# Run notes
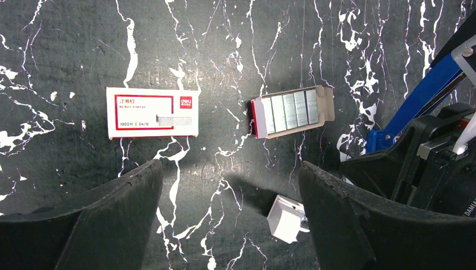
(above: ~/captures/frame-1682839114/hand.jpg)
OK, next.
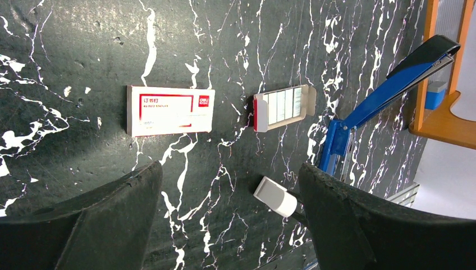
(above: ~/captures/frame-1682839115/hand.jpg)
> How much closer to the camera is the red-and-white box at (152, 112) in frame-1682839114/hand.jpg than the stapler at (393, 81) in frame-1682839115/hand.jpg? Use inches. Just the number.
3.9
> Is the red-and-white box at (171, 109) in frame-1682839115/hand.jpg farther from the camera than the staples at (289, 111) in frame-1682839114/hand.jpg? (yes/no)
no
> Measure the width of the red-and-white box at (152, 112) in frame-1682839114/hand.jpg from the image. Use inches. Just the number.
1.4
